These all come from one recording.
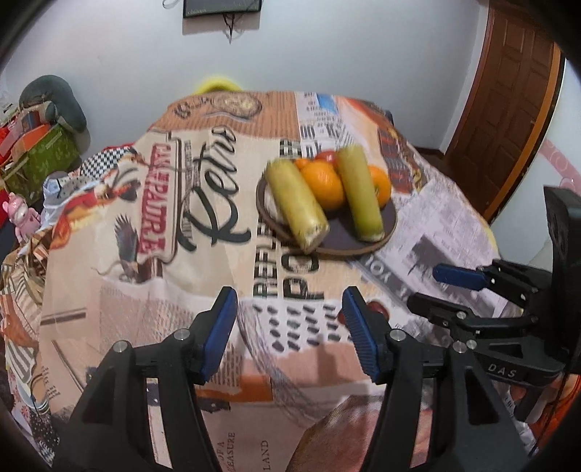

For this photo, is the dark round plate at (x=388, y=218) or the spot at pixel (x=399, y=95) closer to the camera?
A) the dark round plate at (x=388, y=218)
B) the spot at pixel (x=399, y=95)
A)
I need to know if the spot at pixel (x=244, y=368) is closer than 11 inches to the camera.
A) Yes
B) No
A)
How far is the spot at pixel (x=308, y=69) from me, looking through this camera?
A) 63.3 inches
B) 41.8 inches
B)
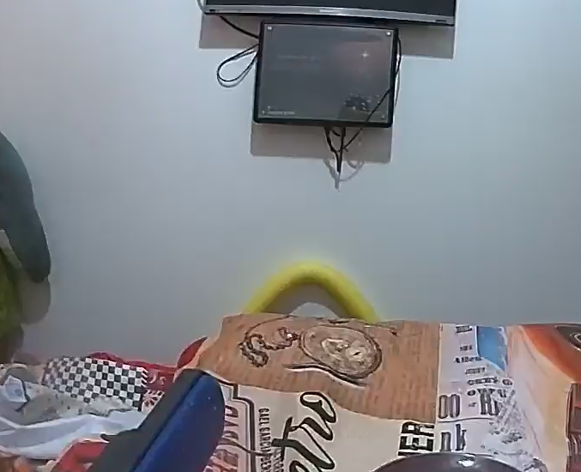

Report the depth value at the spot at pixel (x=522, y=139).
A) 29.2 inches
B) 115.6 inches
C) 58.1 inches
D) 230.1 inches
C)
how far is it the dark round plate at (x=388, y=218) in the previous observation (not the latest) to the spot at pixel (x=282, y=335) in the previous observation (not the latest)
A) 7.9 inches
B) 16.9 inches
A)
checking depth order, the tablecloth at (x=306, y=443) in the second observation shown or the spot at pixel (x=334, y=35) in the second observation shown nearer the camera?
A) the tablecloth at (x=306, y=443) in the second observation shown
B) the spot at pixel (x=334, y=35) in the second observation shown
A)
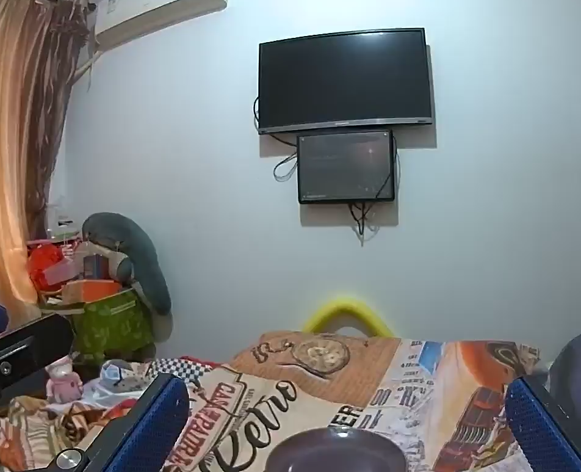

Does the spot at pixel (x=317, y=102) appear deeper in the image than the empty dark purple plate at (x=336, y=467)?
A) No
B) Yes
B)
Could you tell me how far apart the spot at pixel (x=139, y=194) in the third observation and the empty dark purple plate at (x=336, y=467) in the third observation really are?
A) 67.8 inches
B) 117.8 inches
A)
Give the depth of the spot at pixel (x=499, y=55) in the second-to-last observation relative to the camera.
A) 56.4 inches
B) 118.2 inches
A)
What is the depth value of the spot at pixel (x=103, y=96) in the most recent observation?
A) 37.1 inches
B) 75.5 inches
B)
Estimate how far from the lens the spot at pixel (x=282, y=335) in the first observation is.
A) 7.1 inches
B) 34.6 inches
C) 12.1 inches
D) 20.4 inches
A)
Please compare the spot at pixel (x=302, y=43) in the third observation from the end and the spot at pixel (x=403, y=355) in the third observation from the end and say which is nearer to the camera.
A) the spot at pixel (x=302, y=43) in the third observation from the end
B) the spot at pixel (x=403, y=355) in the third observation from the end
B)
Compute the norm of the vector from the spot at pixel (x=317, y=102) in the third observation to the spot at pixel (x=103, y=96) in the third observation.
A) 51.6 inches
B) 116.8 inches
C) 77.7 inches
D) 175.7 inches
A)
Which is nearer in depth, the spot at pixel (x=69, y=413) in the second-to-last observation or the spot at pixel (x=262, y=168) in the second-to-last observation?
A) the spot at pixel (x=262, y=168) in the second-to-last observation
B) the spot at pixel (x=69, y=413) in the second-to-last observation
B)
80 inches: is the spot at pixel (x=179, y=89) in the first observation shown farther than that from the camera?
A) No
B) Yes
A)
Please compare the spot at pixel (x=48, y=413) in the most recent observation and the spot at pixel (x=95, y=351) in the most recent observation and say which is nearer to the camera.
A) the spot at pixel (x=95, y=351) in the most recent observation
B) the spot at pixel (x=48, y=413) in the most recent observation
B)
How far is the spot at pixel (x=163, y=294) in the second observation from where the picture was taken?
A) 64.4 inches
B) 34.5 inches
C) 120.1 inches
A)
